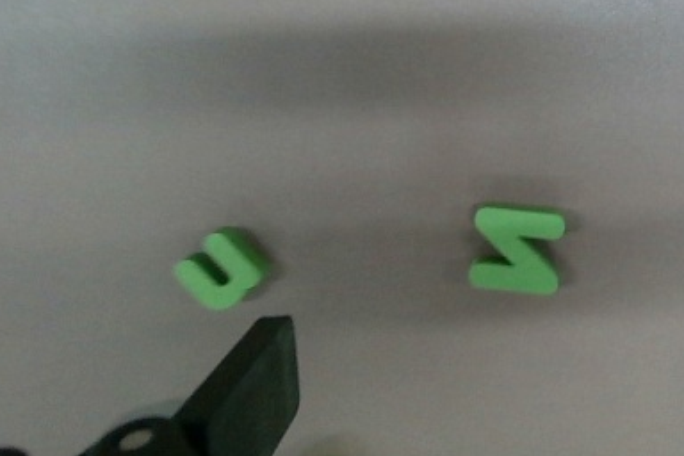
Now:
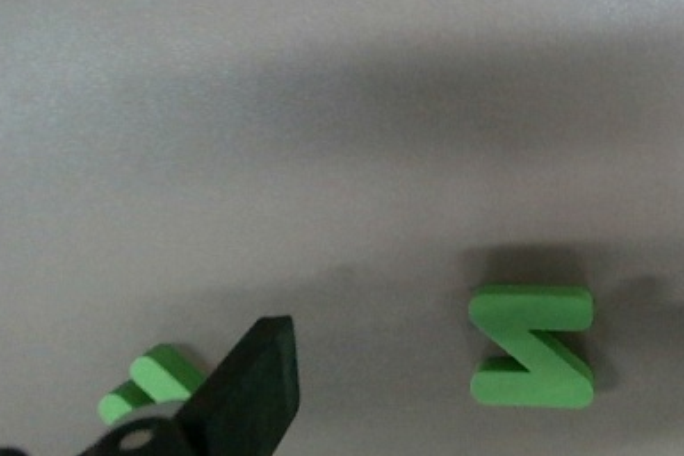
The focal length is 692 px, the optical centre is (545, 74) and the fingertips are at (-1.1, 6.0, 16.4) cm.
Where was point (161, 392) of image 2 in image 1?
[227, 262]
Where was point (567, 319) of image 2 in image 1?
[545, 230]
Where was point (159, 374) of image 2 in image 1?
[227, 248]
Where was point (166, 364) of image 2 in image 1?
[232, 241]
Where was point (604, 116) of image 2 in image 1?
[581, 88]
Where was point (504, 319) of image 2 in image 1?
[499, 227]
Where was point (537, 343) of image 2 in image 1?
[521, 246]
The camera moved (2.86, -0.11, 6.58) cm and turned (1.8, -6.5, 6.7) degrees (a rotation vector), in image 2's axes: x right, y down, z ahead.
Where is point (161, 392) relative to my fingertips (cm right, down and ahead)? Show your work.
In image 1: (227, 262)
Lens distortion: small
Without the rotation = (227, 262) rotated by (-1.8, 6.5, -6.7) degrees = (339, 307)
Parallax in x = 339 - 161 = 178 px
Pixels from centre = 339 - 545 = -206 px
Depth = (focal length * move right - pixels from centre * move ahead) / parallax = (692 * 2.86 - (-206) * 6.58) / 178 = (1979.12 - (-1355.48)) / 178 = 3334.6 / 178 = 18.7 cm
Right of the camera ≈ -10.5 cm
Down from the camera ≈ 8.8 cm
From the fingertips = (right, down, depth) - fingertips = (-10.5, 8.8, 18.7) - (-1.1, 6.0, 16.4) = (-9.4, 2.8, 2.3) cm
If I closed now, would that point be between the fingertips? no
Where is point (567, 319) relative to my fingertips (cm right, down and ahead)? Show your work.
In image 1: (545, 230)
Lens distortion: small
Without the rotation = (545, 230) rotated by (-1.8, 6.5, -6.7) degrees = (644, 249)
Parallax in x = 644 - 567 = 77 px
Pixels from centre = 644 - 545 = 99 px
Depth = (focal length * move right - pixels from centre * move ahead) / parallax = (692 * 2.86 - 99 * 6.58) / 77 = (1979.12 - 651.42) / 77 = 1327.7 / 77 = 17.2 cm
Right of the camera = (x - centre x) * depth / focal length = (567 - 545) * 17.2 / 692 = 0.5 cm
Down from the camera = (y - centre y) * depth / focal length = (319 - 74) * 17.2 / 692 = 6.1 cm
From the fingertips = (right, down, depth) - fingertips = (0.5, 6.1, 17.2) - (-1.1, 6.0, 16.4) = (1.6, 0.1, 0.8) cm
If I closed now, would that point be between the fingertips? maybe
